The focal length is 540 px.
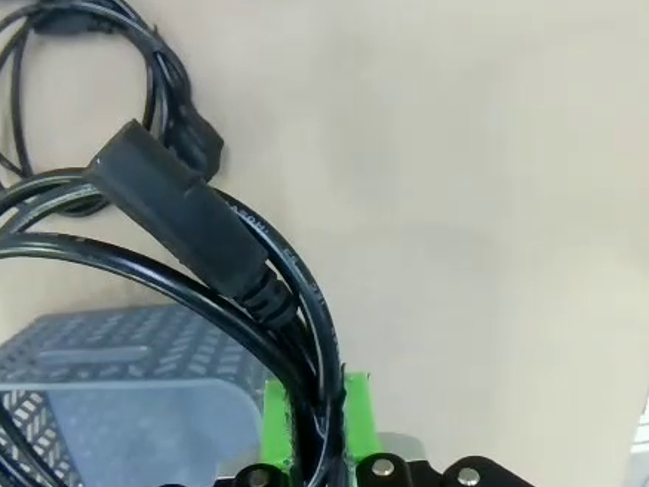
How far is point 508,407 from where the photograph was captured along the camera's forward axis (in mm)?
392

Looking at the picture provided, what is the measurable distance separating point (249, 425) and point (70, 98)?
0.277m

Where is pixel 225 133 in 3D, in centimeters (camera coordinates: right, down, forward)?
(-6.3, -7.1, 33.9)

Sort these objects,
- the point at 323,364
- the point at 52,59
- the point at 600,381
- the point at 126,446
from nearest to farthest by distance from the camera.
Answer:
1. the point at 323,364
2. the point at 52,59
3. the point at 600,381
4. the point at 126,446

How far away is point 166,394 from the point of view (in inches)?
15.54

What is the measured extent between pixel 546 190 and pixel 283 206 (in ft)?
0.581

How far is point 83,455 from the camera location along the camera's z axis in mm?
414

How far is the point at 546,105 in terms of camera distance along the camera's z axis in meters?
0.326

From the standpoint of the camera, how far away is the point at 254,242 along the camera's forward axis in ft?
0.381

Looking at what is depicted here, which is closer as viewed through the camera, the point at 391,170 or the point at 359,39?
the point at 359,39

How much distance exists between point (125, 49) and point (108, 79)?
0.89 inches

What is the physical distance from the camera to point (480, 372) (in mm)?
383

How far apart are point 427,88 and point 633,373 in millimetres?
283

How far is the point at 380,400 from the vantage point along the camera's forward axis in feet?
1.291

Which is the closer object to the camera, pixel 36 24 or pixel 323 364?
pixel 323 364

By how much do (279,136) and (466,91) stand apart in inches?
4.83

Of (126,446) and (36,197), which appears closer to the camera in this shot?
(36,197)

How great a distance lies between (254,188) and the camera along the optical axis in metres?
0.348

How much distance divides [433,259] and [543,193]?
8.9cm

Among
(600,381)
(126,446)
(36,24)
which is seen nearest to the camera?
(36,24)

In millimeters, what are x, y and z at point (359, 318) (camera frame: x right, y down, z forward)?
(24, 53, 373)

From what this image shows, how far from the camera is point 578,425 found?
39.6 centimetres

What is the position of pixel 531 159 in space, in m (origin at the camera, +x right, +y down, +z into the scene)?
(0.137, -0.057, 0.337)
